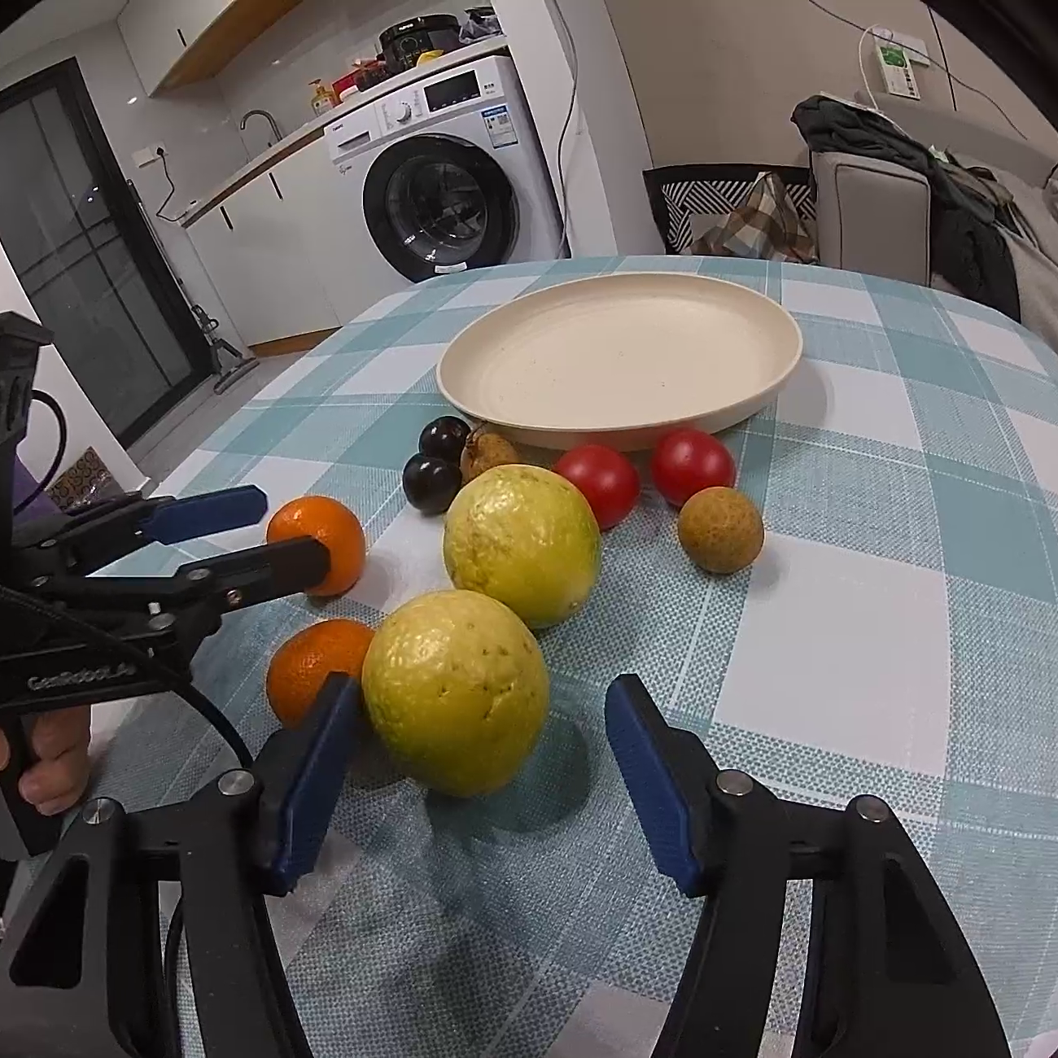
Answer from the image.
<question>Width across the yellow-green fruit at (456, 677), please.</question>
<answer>4.5 cm</answer>
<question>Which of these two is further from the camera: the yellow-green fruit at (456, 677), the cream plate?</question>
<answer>The cream plate</answer>
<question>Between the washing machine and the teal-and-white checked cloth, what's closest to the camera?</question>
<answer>The teal-and-white checked cloth</answer>
